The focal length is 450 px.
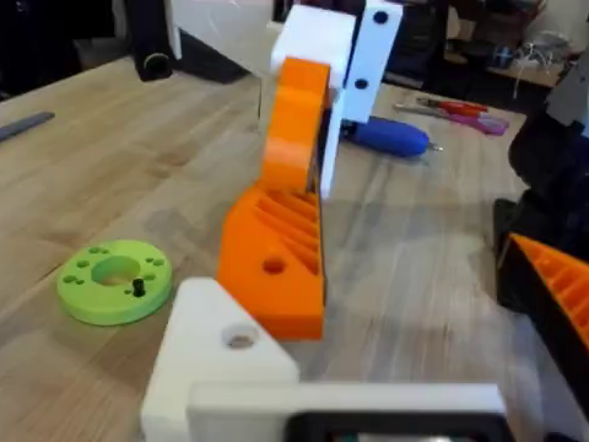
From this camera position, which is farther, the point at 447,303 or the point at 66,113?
the point at 66,113

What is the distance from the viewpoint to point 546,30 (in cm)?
208.3

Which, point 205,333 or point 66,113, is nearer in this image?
point 205,333

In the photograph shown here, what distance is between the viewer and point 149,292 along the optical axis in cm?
35.7

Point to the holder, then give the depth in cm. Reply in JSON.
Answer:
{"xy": [84, 296], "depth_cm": 34.4}

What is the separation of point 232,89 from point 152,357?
1.906ft

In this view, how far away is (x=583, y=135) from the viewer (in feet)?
1.25

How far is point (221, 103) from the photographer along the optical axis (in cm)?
74.3

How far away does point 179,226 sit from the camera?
0.46 metres

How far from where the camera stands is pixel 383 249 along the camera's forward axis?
1.535 feet

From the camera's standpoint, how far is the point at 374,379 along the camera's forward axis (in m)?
0.34

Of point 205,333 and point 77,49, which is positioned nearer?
point 205,333

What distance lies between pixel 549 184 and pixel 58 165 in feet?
1.73

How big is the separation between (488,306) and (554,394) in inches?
3.66

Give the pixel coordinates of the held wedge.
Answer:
(275, 251)

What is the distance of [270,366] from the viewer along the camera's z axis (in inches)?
3.83

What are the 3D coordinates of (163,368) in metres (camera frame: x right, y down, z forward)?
(-0.029, 0.032, 0.098)

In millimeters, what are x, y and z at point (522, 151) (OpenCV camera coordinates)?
(231, -70, 453)

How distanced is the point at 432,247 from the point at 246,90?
0.48 m
